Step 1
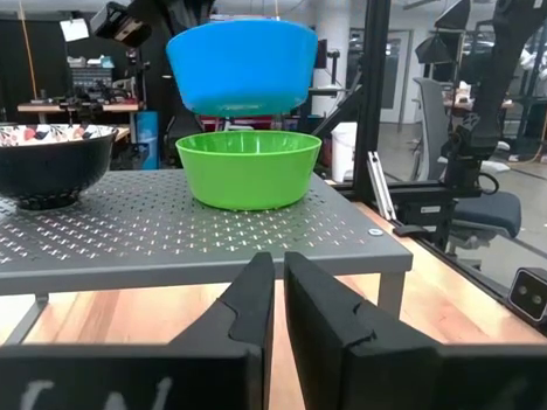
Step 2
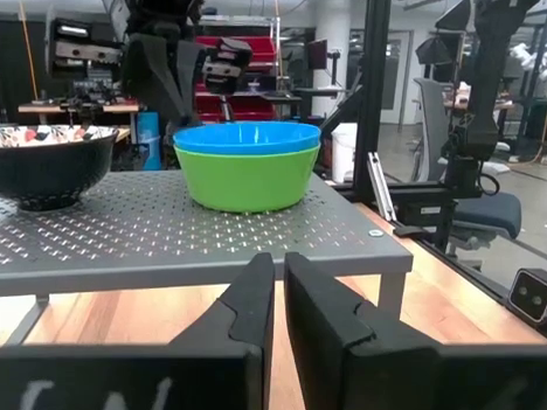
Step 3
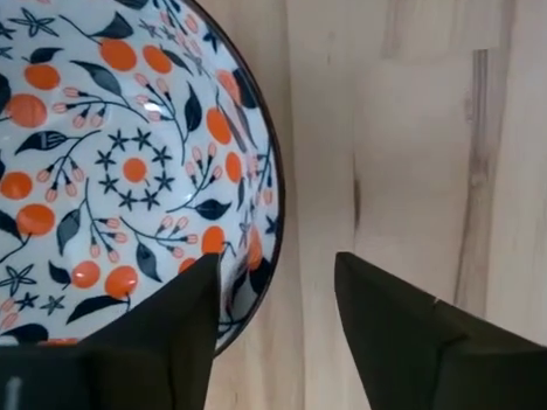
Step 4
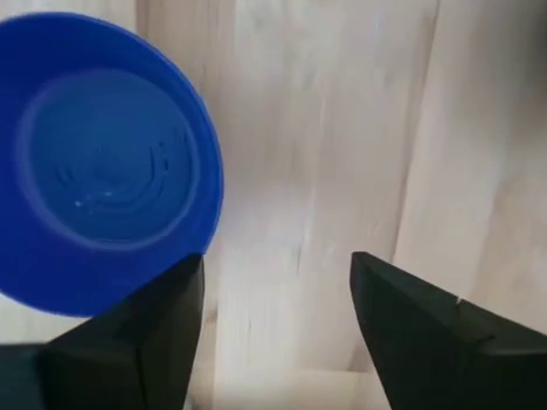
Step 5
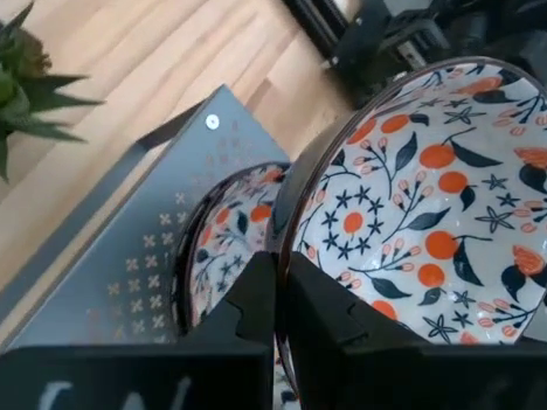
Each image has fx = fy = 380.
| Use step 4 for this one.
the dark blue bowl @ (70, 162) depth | 18.0 cm |
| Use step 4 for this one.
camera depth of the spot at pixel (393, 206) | 19.8 cm |
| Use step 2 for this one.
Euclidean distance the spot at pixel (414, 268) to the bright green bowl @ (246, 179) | 36.5 cm |
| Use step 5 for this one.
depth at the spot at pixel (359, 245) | 16.5 cm |
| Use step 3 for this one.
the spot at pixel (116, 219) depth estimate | 14.2 cm |
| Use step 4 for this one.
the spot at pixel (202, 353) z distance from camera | 21.1 cm |
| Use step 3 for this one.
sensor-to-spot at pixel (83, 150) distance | 13.7 cm |
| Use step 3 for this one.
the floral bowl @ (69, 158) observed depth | 13.7 cm |
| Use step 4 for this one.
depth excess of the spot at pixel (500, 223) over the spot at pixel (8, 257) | 4.8 cm |
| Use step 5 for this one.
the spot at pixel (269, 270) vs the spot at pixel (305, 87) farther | the spot at pixel (305, 87) |
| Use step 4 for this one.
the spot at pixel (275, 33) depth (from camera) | 17.4 cm |
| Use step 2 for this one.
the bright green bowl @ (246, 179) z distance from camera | 26.8 cm |
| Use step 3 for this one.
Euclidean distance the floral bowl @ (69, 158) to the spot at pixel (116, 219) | 2.8 cm |
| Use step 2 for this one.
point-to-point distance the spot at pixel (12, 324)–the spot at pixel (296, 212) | 33.9 cm |
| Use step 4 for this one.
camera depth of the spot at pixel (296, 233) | 19.8 cm |
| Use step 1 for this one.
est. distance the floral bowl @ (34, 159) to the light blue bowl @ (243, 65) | 14.9 cm |
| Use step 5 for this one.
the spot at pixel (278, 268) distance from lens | 9.5 cm |
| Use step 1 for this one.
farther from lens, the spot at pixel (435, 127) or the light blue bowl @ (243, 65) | the spot at pixel (435, 127) |
